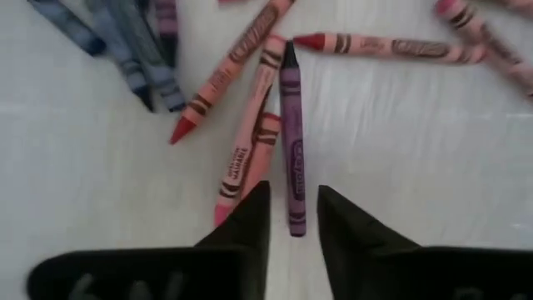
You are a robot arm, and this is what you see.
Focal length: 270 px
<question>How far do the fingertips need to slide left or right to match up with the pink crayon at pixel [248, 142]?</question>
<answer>Best guess: 1.9 cm left.</answer>
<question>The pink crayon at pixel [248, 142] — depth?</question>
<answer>Roughly 11.4 cm from the viewpoint.</answer>
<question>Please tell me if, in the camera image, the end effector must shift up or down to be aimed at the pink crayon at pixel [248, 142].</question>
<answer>Go up to aim at the pink crayon at pixel [248, 142].</answer>
